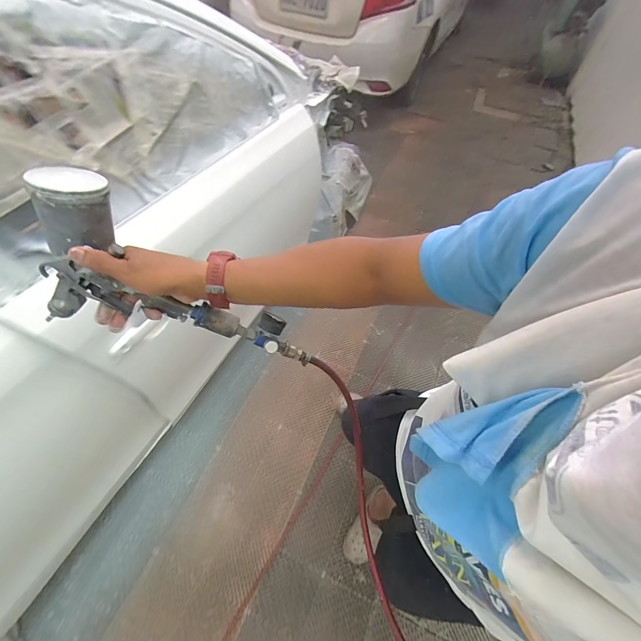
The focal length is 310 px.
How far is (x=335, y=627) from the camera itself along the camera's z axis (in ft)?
3.451

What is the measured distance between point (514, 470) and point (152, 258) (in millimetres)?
424

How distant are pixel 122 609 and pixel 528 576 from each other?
56.79 inches

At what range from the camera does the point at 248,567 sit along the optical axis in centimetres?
114.9

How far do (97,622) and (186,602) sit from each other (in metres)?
0.286

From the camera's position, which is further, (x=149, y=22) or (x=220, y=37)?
(x=220, y=37)

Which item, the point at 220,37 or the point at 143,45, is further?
the point at 220,37

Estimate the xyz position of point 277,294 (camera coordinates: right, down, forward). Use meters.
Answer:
(-0.057, -0.035, 0.404)

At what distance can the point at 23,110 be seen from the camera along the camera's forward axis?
507 mm

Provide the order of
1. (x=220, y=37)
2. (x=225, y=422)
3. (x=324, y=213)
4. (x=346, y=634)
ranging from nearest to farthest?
(x=220, y=37) → (x=346, y=634) → (x=225, y=422) → (x=324, y=213)

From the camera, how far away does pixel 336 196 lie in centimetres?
164.2

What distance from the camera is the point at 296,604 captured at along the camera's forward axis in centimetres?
108.7

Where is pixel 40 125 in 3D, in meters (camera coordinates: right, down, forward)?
(-0.482, -0.336, 0.528)

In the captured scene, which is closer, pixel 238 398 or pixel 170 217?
pixel 170 217

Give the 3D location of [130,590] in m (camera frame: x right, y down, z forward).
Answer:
(-0.676, 0.961, 1.093)

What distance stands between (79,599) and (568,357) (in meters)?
1.626

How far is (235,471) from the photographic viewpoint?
1.308 m

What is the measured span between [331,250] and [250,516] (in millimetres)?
1254

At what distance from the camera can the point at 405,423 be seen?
603 mm

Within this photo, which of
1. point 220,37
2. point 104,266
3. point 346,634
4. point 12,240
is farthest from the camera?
point 346,634

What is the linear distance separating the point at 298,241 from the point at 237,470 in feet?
3.829

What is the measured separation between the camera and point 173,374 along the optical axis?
113.5 cm

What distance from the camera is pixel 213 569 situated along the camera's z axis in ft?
3.743
